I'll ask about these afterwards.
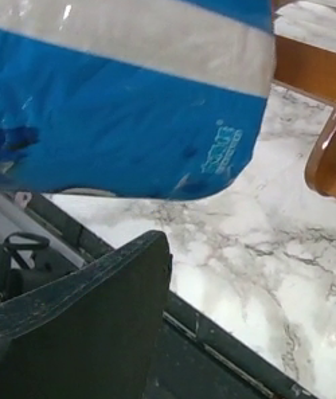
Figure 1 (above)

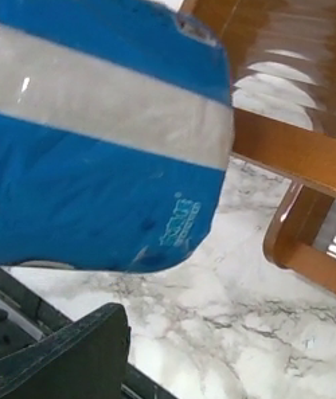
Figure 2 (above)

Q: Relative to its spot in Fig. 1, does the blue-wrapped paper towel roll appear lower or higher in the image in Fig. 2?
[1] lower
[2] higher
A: 1
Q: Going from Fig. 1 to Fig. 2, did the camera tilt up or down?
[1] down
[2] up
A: 2
